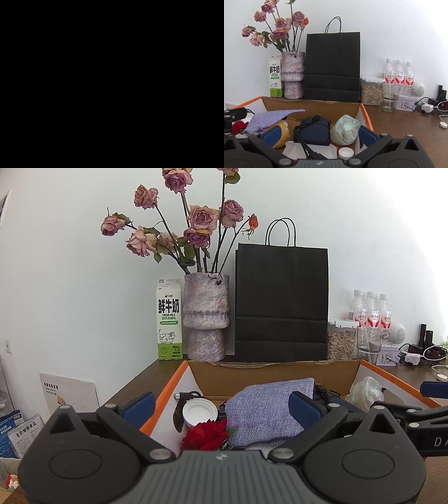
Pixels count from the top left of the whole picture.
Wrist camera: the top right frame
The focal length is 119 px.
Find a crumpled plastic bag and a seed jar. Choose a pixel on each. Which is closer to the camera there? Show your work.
Crumpled plastic bag: pixel (344, 130), depth: about 22.5 cm
Seed jar: pixel (371, 93), depth: about 49.4 cm
Compare the depths: 22.5 < 49.4
Closer: crumpled plastic bag
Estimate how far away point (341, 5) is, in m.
0.502
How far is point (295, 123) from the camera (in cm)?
35.0
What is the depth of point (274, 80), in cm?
61.4
